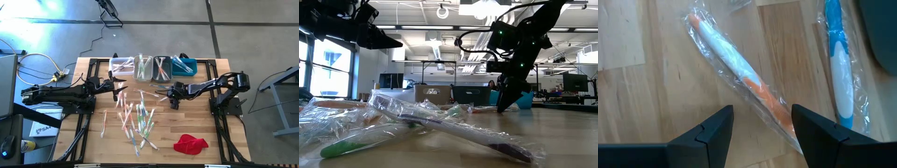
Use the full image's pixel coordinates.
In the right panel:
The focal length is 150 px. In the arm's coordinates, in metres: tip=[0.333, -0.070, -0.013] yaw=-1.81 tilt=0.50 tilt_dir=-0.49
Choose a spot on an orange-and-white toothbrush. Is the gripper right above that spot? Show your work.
Orange-and-white toothbrush: pixel (747, 84)
Where the gripper would land: (765, 110)
Gap right in the image ≈ -0.014 m
Gap up in the image ≈ 0.018 m
Image right, in the arm's axes = (cos(yaw), sin(yaw)) = (cos(-1.81), sin(-1.81)) = (-0.237, -0.972)
Image up, in the arm's axes = (-sin(yaw), cos(yaw)) = (0.972, -0.237)
Move = gap right · image right + gap up · image up = -0.014 · (-0.237, -0.972) + 0.018 · (0.972, -0.237) = (0.021, 0.009) m
New position = tip + move = (0.333, -0.070) + (0.021, 0.009) = (0.354, -0.061) m
Length of the move = √(0.021² + 0.009²) = 0.023 m
Lined up (within 0.02 m)? 0.023 ≥ 0.02, so no
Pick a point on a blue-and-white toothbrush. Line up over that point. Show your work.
Blue-and-white toothbrush: pixel (841, 74)
Where the gripper would land: (765, 110)
Gap right in the image ≈ 0.056 m
Gap up in the image ≈ 0.026 m
Image right, in the arm's axes = (cos(yaw), sin(yaw)) = (cos(-1.81), sin(-1.81)) = (-0.237, -0.972)
Image up, in the arm's axes = (-sin(yaw), cos(yaw)) = (0.972, -0.237)
Move = gap right · image right + gap up · image up = 0.056 · (-0.237, -0.972) + 0.026 · (0.972, -0.237) = (0.012, -0.061) m
New position = tip + move = (0.333, -0.070) + (0.012, -0.061) = (0.345, -0.131) m
Length of the move = √(0.012² + (-0.061)²) = 0.062 m
Lined up to begin with (within 0.02 m)? 0.062 ≥ 0.02, so no
